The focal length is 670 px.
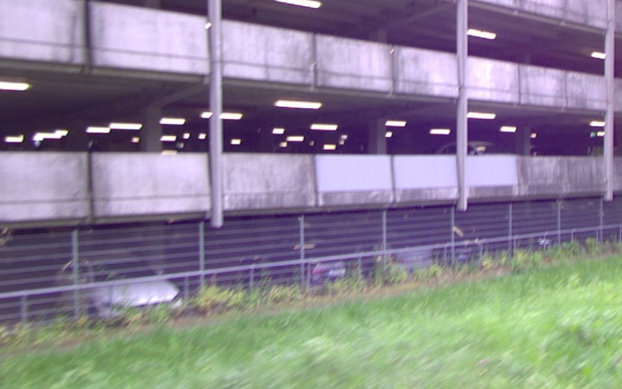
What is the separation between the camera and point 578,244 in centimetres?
2196

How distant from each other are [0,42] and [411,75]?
9.50 m

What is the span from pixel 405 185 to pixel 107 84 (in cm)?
761

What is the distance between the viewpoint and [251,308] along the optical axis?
610 inches

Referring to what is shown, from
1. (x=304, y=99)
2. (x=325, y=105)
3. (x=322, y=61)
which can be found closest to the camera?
(x=322, y=61)

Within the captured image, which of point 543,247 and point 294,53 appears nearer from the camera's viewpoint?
point 294,53

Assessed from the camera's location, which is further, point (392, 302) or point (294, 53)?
point (294, 53)

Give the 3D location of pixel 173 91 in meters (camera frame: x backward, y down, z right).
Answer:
(-16.83, -2.37, -3.20)

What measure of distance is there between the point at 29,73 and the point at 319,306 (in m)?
7.31

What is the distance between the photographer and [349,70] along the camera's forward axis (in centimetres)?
1695

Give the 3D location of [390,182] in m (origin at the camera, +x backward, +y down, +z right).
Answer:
(-17.78, -0.30, 2.13)

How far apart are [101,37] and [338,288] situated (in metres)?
7.62

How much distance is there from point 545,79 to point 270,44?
390 inches

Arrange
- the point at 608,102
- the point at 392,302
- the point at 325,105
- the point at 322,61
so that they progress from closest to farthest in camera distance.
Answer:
the point at 392,302, the point at 322,61, the point at 325,105, the point at 608,102

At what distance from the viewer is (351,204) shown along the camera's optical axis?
673 inches

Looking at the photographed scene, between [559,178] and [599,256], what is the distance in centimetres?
303

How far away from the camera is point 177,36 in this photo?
1471cm

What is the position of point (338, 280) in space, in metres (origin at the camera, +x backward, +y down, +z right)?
(-17.40, 2.13, 0.73)

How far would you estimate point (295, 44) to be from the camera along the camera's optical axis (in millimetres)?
16146

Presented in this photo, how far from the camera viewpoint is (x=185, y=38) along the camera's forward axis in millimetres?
14830

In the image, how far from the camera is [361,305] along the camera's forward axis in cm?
1359

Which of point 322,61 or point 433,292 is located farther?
point 322,61

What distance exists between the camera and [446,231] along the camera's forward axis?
19.0 m
